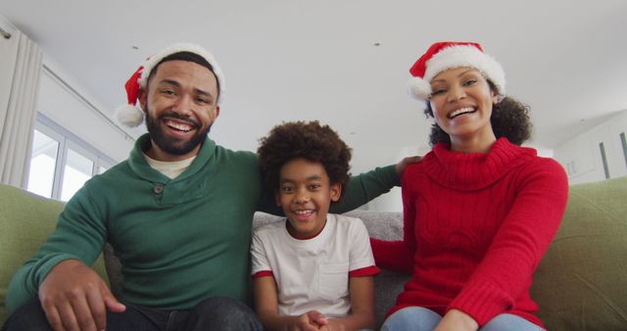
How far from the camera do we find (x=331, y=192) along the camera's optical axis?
4.09 feet

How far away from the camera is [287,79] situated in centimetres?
466

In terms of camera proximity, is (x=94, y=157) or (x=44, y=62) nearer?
(x=44, y=62)

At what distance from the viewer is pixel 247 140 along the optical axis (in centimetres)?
662

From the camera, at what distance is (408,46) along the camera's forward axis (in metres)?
4.04

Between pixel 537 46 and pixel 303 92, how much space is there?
7.94 feet

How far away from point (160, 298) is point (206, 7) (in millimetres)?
2834

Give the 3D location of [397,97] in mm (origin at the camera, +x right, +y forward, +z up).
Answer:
(993, 5137, 807)

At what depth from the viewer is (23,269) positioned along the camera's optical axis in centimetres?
89

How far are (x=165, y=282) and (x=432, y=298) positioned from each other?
2.08ft

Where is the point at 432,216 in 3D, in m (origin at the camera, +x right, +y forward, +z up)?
(0.30, 1.09, -0.13)

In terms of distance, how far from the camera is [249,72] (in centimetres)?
447

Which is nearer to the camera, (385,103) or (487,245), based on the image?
(487,245)

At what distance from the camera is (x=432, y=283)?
102 centimetres

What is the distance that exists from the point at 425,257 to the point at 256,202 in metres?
0.48

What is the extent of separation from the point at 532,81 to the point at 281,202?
454 cm

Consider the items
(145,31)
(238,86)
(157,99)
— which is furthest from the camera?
(238,86)

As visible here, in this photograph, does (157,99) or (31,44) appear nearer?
(157,99)

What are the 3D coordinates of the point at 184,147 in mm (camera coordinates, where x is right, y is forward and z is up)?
(-350, 1179, 49)

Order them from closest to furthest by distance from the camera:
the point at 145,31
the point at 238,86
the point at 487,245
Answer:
the point at 487,245
the point at 145,31
the point at 238,86

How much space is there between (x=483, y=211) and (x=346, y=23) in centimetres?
292

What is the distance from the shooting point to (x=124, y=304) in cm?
101

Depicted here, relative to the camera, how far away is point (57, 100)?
4.46 metres
